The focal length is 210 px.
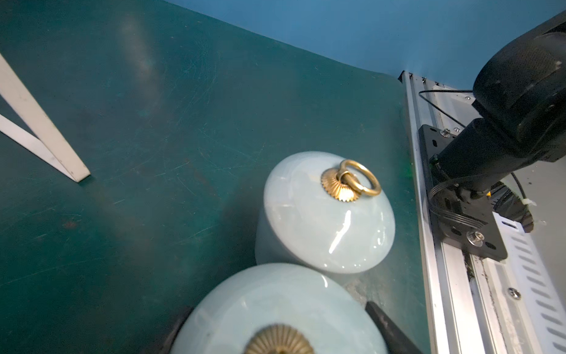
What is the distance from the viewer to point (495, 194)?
0.242 m

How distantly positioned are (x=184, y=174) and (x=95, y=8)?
359 millimetres

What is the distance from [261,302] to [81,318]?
13.1 cm

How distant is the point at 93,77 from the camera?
0.779ft

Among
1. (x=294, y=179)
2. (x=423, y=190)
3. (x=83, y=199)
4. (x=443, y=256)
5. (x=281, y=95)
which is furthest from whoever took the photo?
(x=281, y=95)

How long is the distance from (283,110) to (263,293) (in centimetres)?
24.3

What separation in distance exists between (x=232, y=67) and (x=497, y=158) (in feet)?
1.099

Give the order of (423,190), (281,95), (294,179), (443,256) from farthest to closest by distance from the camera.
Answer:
(281,95), (423,190), (443,256), (294,179)

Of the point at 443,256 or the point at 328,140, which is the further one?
the point at 328,140

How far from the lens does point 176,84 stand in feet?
0.861

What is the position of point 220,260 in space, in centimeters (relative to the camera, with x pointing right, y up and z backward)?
(-4.7, -6.0, -15.3)

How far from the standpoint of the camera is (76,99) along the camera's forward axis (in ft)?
0.699

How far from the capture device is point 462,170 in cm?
22.5

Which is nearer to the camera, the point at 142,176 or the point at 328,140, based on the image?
the point at 142,176

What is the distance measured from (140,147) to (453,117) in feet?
1.524

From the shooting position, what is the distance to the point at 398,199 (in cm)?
22.8

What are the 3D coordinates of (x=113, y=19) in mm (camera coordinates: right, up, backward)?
(-265, 231, -325)

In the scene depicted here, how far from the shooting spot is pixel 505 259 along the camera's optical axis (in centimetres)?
20.5

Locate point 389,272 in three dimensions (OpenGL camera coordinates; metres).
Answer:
(0.092, -0.078, -0.177)

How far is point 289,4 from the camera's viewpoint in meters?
0.413

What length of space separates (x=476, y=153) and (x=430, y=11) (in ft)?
0.997

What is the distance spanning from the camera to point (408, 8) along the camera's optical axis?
0.380 meters

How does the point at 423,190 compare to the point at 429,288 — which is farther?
the point at 423,190
